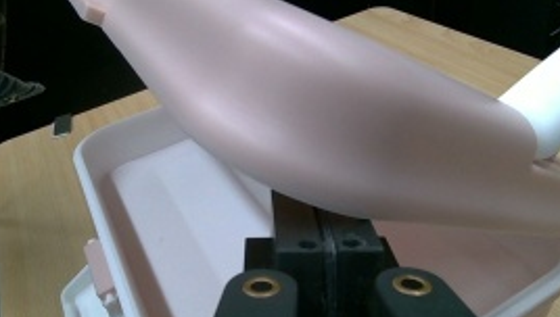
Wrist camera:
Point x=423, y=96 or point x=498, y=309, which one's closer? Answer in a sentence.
Point x=423, y=96 is nearer the lens.

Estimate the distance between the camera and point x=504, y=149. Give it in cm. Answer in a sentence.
The depth is 8.8 cm.

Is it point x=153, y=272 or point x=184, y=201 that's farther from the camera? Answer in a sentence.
That would be point x=184, y=201.

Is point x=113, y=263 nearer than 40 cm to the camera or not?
Yes.

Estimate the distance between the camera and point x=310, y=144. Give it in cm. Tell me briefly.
Approximately 7.6 cm.

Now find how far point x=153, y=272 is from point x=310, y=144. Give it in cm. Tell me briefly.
About 16.2 cm, straight-line.

